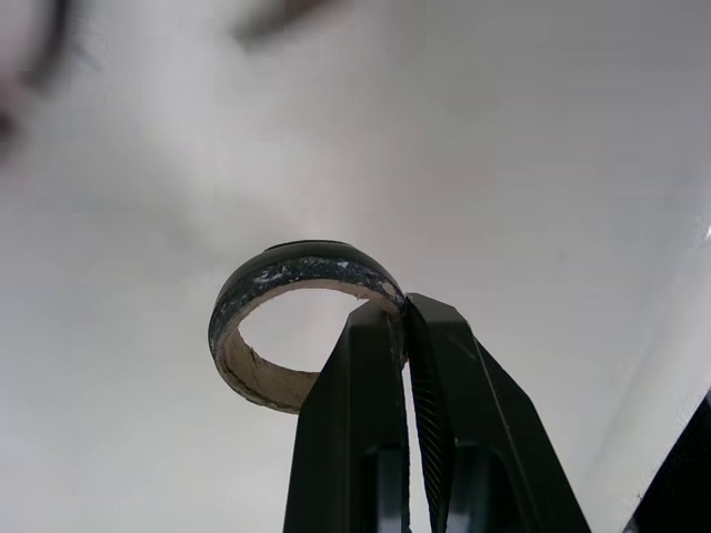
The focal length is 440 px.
the depth at pixel <663, 335>? Answer in centimeters. No need to be exact. Leave out the unit.
=> 15
the depth at pixel <63, 80>? Answer in centimeters. No need to be exact. Leave out the unit.
=> 11
the depth at the tape roll seen at <300, 262>? Answer in centimeters. No need to be exact. Leave out the unit.
=> 8
the depth at pixel <347, 290>? Answer in centimeters. No need to be exact. Leave out the unit.
=> 8
the depth at pixel <261, 203>? Answer in centimeters. No need to be exact. Leave out the unit.
=> 12
the depth at pixel <356, 343>? Answer in centimeters. No need to be exact. Leave out the unit.
=> 7
Please give distance of pixel <453, 366> from pixel <350, 315>. Answer in centimeters. No need to be exact. Leave out the unit.
=> 2
